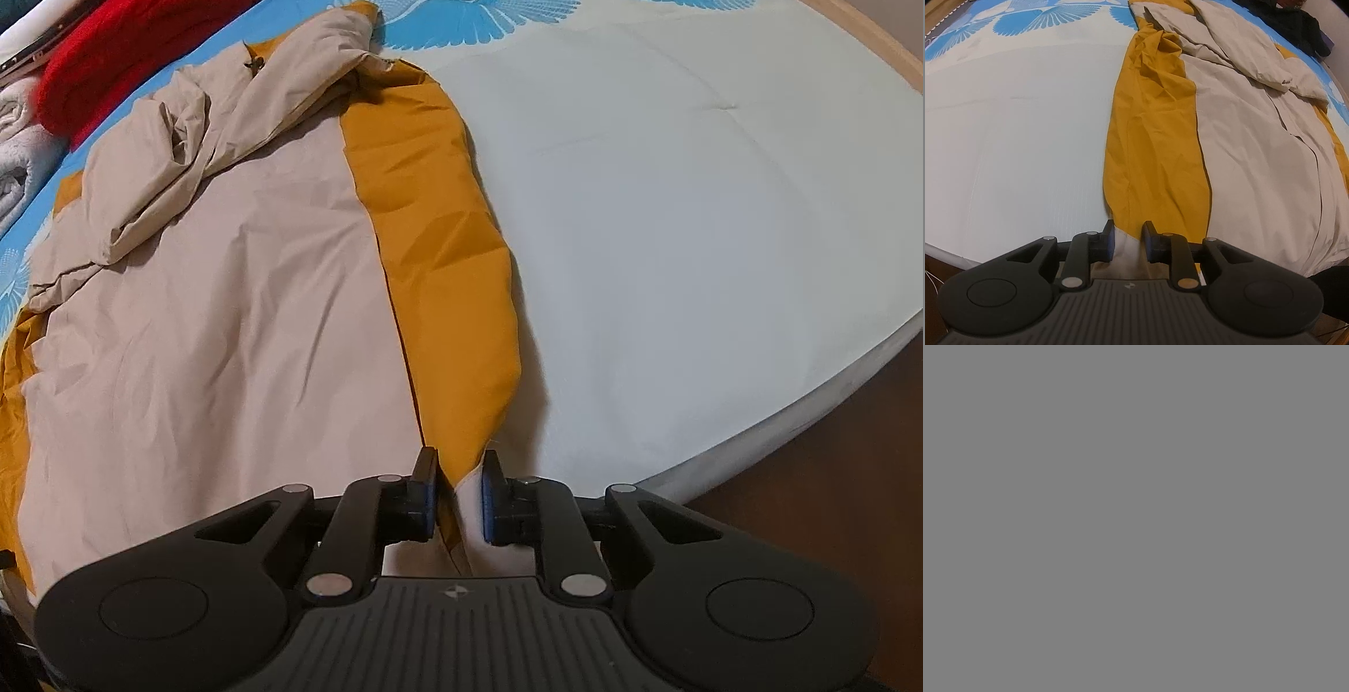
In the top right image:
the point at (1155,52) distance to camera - 25.5 cm
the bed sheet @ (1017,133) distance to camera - 20.5 cm
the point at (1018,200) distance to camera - 18.0 cm
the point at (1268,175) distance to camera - 21.9 cm
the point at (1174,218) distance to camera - 18.3 cm
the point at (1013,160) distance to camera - 19.3 cm
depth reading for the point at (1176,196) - 18.8 cm
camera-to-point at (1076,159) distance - 20.5 cm
